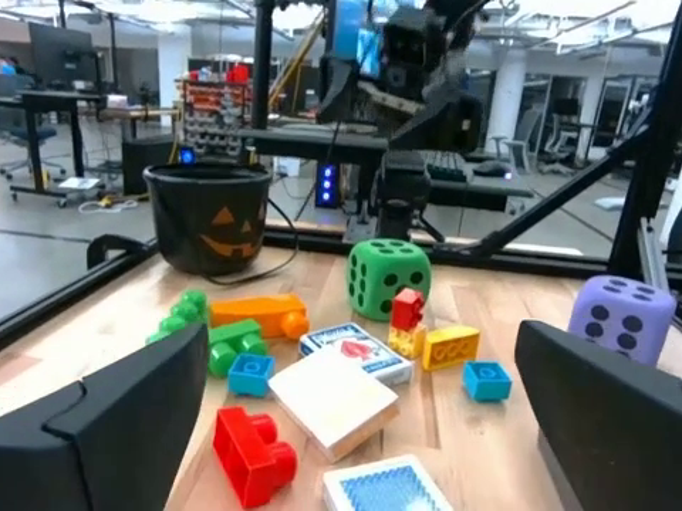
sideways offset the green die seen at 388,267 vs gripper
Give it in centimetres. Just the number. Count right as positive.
+6.0
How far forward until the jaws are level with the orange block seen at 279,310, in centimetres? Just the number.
34.9
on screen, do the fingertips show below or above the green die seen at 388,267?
below
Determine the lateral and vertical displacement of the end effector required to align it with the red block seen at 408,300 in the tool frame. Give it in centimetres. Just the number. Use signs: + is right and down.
[+7.1, +13.8]
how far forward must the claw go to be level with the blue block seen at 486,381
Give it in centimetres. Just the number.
24.7
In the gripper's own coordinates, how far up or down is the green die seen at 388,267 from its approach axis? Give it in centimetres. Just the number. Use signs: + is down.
+13.0
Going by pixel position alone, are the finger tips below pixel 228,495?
no
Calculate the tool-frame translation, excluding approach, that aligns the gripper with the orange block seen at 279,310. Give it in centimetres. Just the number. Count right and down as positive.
[-6.1, +16.4]
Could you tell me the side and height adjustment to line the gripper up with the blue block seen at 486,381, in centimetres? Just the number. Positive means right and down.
[+13.1, +18.3]
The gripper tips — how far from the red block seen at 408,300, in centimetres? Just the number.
35.3
